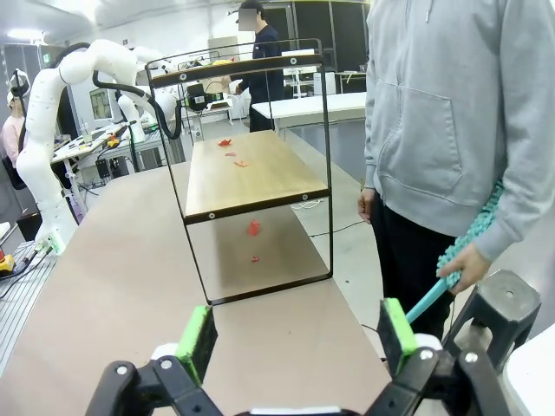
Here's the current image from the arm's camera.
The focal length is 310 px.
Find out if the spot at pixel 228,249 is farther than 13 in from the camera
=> yes
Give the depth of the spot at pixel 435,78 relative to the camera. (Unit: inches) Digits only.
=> 18.1
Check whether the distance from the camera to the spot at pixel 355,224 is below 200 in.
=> yes
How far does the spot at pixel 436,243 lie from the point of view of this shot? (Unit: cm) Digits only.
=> 61.5
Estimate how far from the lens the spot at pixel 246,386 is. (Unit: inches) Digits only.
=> 13.4
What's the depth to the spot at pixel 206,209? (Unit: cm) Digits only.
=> 40.9
